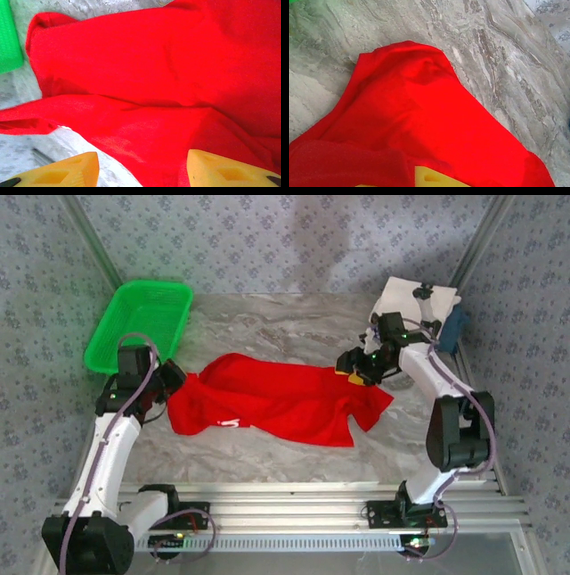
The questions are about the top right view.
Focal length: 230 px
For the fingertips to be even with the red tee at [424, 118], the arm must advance twenty-one centimetres.
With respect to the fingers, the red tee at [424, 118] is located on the right.
